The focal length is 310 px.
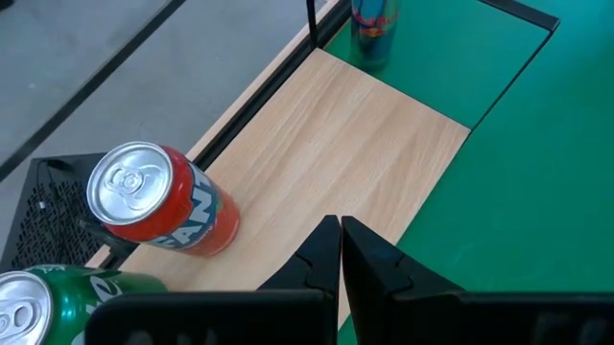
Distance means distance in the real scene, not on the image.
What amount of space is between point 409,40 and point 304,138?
218 millimetres

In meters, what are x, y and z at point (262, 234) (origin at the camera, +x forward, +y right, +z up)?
(0.293, -0.045, -0.055)

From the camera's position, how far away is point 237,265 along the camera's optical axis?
0.931 ft

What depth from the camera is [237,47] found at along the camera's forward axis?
150.8cm

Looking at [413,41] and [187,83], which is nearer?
[413,41]

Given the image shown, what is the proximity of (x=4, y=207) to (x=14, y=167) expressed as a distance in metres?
0.187

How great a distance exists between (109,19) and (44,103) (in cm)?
55.9

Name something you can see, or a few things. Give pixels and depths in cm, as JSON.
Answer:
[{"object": "green can", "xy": [43, 307], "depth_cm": 16.8}, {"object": "red can", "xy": [160, 200], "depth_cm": 18.5}]

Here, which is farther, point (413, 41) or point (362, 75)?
point (413, 41)

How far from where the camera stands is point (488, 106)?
369 mm

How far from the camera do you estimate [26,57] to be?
163.7 centimetres

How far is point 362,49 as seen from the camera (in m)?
0.374

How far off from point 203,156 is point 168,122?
1.180 meters

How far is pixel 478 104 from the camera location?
0.371 metres

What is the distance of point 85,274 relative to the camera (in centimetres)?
19.7

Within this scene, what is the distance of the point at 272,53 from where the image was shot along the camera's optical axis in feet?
4.824

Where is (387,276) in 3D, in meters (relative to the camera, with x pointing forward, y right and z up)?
(0.064, 0.016, -0.021)

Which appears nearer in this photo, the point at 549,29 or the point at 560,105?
the point at 549,29
